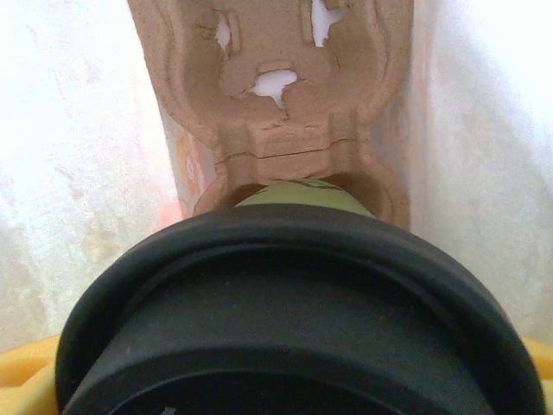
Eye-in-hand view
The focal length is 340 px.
Question: What's the left-right separation from the fingertips to the takeout coffee located at x=294, y=294 (centimetres)?
Answer: Probably 0.2 cm right.

